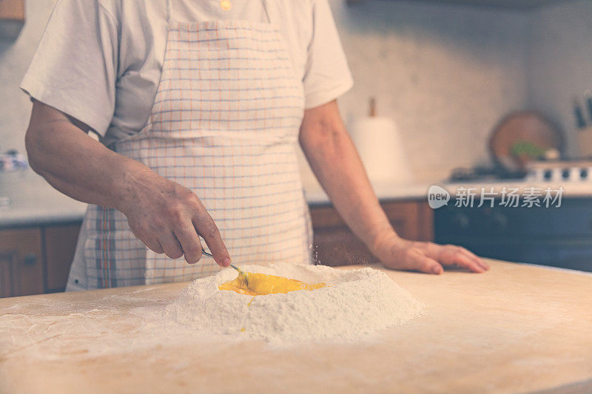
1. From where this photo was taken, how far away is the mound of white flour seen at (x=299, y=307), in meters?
It's roughly 1.239 m from the lens.
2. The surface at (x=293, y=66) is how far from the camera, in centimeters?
It's 165.8 cm away.
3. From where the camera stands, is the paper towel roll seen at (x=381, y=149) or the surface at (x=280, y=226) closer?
The surface at (x=280, y=226), I think.
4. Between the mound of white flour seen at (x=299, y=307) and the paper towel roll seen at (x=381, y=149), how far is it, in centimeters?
Roughly 148.3 cm in a straight line.
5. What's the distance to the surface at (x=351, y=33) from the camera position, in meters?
Maybe 2.762 m.
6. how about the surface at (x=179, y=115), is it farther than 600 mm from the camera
yes
